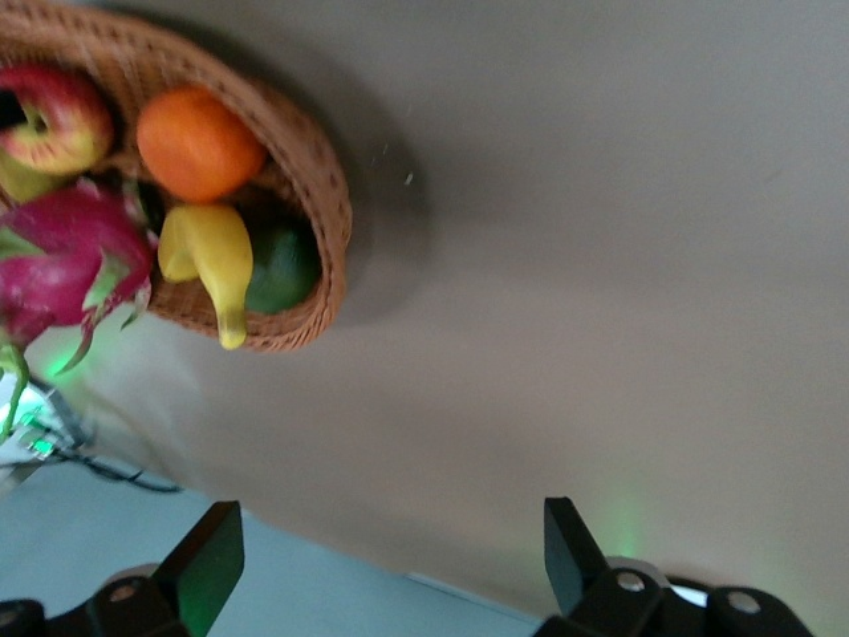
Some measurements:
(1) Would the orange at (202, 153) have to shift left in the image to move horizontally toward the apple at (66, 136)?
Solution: yes
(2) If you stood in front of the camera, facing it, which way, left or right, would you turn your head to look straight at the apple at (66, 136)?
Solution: right
